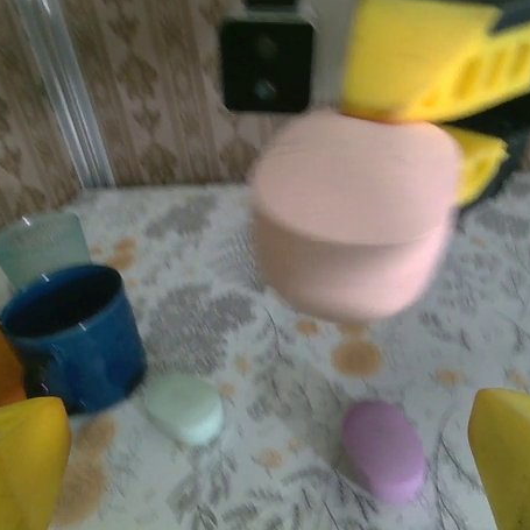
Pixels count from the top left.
If you faced the camera, which of your ears, right or left, would be nearer to the purple case at (383,449)? Answer in JSON.
Answer: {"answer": "left"}
Which half of the picture (left or right) would you mask so that the teal cup disappears? Answer in JSON.
Answer: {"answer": "left"}
Mirror this picture across its vertical midline: is the mint case at (184,408) now right or left of centre? Answer in JSON.
Answer: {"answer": "right"}
